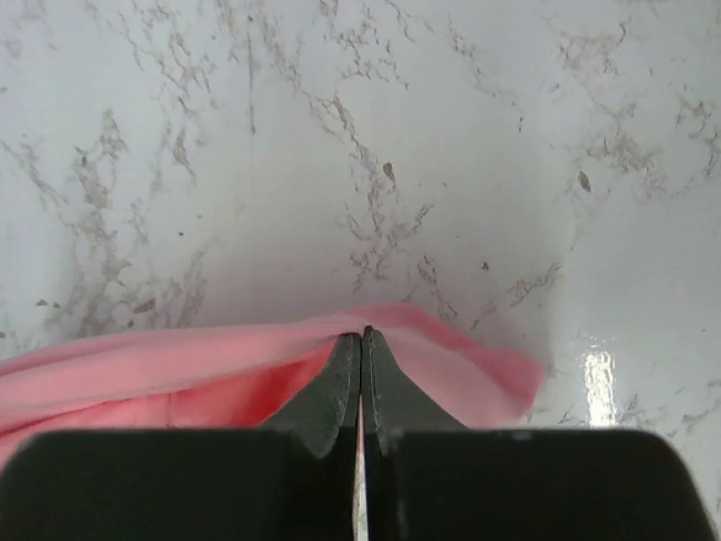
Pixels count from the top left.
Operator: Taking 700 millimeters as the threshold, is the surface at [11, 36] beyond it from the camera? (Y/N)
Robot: N.
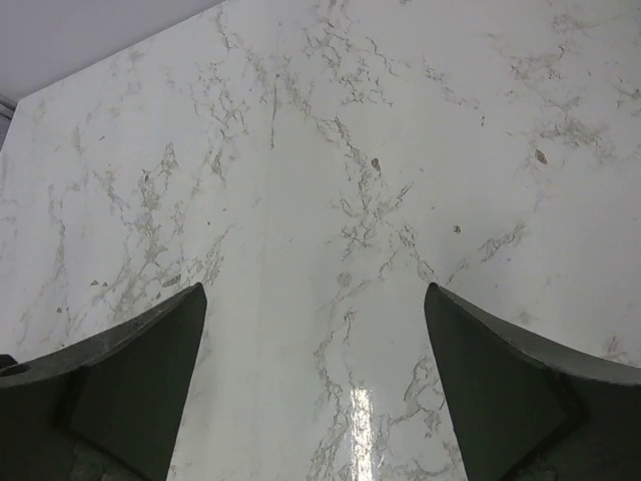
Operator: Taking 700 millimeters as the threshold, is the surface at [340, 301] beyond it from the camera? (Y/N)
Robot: N.
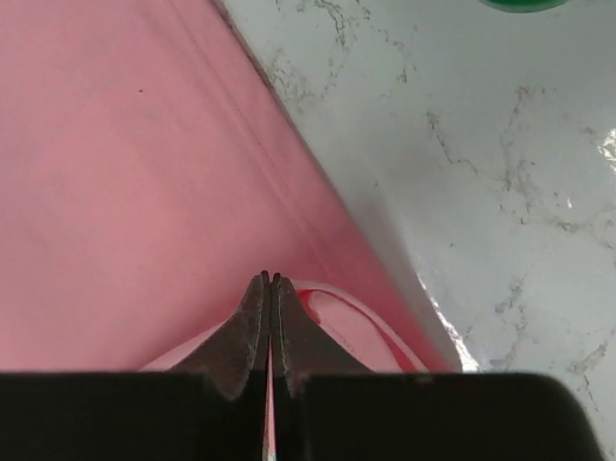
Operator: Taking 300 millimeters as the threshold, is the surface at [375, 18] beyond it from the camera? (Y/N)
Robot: N.
